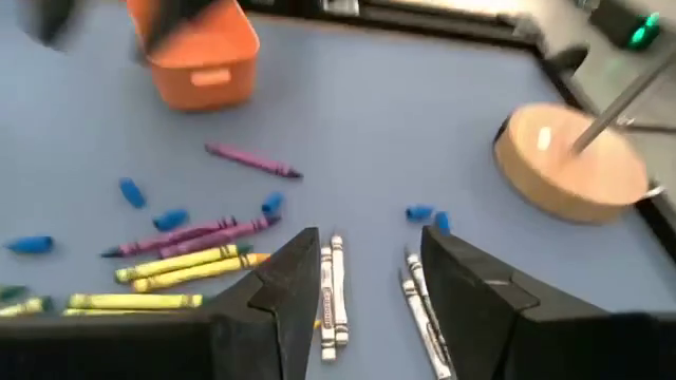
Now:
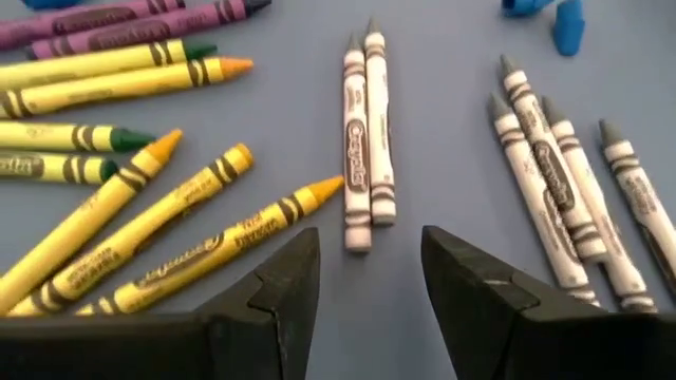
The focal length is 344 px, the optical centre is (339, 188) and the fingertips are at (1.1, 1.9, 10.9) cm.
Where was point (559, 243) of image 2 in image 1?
[434, 353]
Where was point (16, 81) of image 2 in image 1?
[152, 271]
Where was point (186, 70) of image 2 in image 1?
[238, 260]
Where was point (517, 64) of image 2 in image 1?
[413, 250]
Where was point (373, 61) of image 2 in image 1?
[336, 252]
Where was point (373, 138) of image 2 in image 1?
[336, 297]
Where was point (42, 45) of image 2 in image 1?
[165, 250]
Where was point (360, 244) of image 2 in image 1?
[330, 357]
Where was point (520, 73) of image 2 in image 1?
[415, 255]
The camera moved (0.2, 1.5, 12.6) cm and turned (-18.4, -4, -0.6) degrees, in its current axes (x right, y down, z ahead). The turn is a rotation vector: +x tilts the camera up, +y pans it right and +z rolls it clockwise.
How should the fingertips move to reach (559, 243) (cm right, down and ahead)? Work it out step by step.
Same point in image 1: (434, 353)
Lens distortion: small
With the camera's turn undone = (434, 353) rotated by (18.4, 4, 0.6) degrees = (449, 235)
Disparity in x = 449 - 559 = -110 px
Pixels from centre = 449 - 339 = 110 px
Depth = (focal length * move right - pixels from centre * move ahead) / disparity = (344 * 0.2 - 110 * 12.6) / (-110) = (68.8 - 1386) / (-110) = -1317.2 / (-110) = 12.0 cm
Right of the camera = (x - centre x) * depth / focal length = (559 - 339) * 12.0 / 344 = 7.7 cm
Down from the camera = (y - centre y) * depth / focal length = (243 - 188) * 12.0 / 344 = 1.9 cm
From the fingertips = (right, down, depth) - fingertips = (7.7, 1.9, 12.0) - (1.1, 1.9, 10.9) = (6.6, 0.0, 1.1) cm
If I closed now, would that point be between the fingertips? no
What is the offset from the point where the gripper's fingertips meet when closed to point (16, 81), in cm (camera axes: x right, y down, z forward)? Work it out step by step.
Same point in image 1: (152, 271)
Lens distortion: small
With the camera's turn undone = (152, 271) rotated by (18.4, 4, 0.6) degrees = (186, 156)
Disparity in x = 186 - 16 = 170 px
Pixels from centre = 186 - 339 = -153 px
Depth = (focal length * move right - pixels from centre * move ahead) / disparity = (344 * 0.2 - (-153) * 12.6) / 170 = (68.8 - (-1927.8)) / 170 = 1996.6 / 170 = 11.7 cm
Right of the camera = (x - centre x) * depth / focal length = (16 - 339) * 11.7 / 344 = -11.0 cm
Down from the camera = (y - centre y) * depth / focal length = (81 - 188) * 11.7 / 344 = -3.6 cm
From the fingertips = (right, down, depth) - fingertips = (-11.0, -3.6, 11.7) - (1.1, 1.9, 10.9) = (-12.1, -5.5, 0.8) cm
If I closed now, would that point be between the fingertips? no
